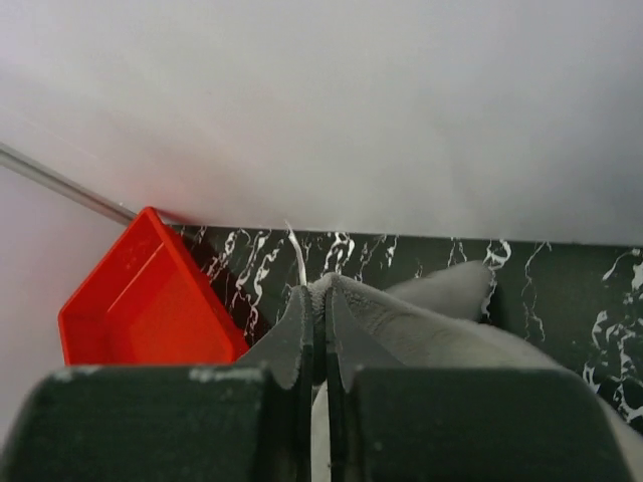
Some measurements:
[INFO] the surface at [117, 151] distance to camera: 538 millimeters.
[INFO] the surface at [101, 42] depth (from camera): 324 millimeters.
[INFO] the surface at [43, 146] camera range: 603 millimeters.
[INFO] the surface at [24, 119] depth value: 524 millimeters.
